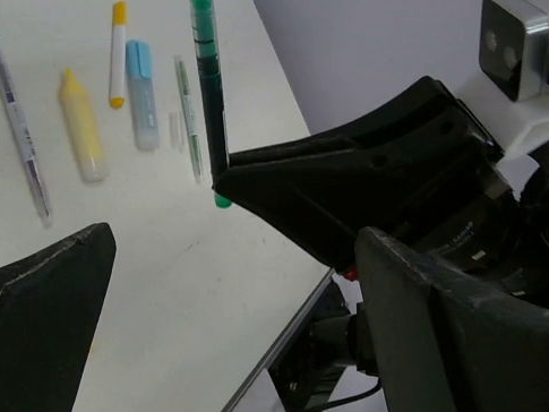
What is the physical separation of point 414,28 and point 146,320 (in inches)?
21.73

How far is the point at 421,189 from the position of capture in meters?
0.21

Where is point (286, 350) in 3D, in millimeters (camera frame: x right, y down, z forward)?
(14, 173, 544)

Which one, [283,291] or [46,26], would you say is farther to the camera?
[283,291]

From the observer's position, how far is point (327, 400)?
1.934 ft

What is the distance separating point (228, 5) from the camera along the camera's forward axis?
0.63 m

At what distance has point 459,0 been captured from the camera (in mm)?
619

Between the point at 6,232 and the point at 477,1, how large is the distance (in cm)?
63.6

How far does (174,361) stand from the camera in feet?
1.36

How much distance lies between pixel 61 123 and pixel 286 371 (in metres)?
0.37

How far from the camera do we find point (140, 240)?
0.41 m

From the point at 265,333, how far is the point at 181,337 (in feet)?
0.43

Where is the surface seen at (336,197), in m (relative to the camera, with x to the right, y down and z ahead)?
(0.029, -0.004, 0.215)

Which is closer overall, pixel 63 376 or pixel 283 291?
pixel 63 376

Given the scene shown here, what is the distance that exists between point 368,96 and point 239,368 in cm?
46.9

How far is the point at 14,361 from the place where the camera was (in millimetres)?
88

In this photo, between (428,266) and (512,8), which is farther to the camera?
(512,8)

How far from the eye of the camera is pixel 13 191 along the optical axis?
32.6cm

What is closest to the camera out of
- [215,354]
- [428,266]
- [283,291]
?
[428,266]

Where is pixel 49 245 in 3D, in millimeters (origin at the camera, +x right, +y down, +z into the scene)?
(-178, 31, 342)

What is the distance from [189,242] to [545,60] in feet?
1.17

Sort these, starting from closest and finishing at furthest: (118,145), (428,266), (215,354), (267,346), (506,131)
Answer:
1. (428,266)
2. (506,131)
3. (118,145)
4. (215,354)
5. (267,346)

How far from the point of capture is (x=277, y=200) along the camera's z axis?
218 mm
